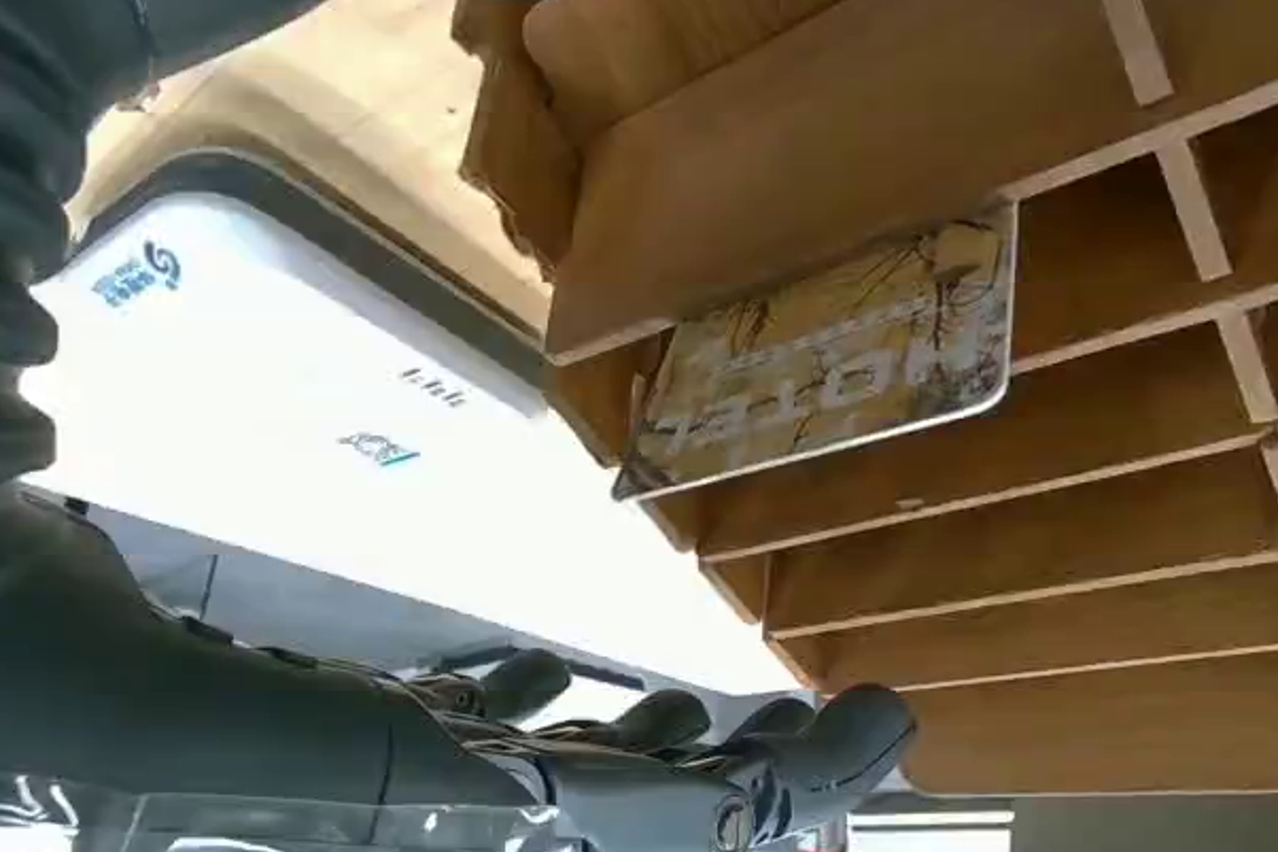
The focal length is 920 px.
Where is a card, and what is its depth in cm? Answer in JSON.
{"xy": [839, 360], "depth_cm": 11.6}
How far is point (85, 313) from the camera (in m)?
0.26
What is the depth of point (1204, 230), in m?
0.11
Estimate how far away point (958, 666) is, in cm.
19.6
